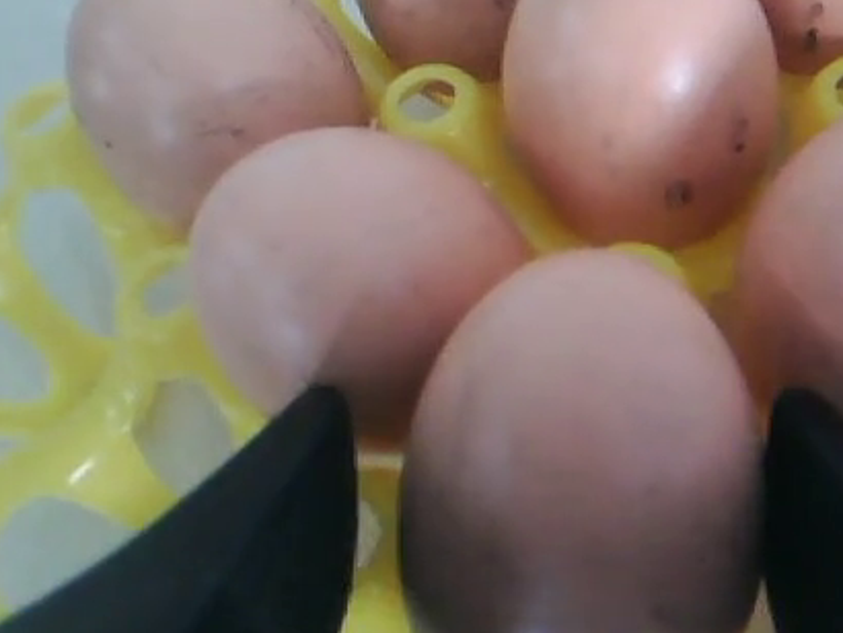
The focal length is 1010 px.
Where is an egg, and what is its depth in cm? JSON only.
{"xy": [584, 537], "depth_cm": 9.5}
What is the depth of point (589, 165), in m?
0.14
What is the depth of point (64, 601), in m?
0.07
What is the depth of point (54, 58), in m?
0.24
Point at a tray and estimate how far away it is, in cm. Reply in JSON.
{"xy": [38, 259], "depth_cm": 20.6}
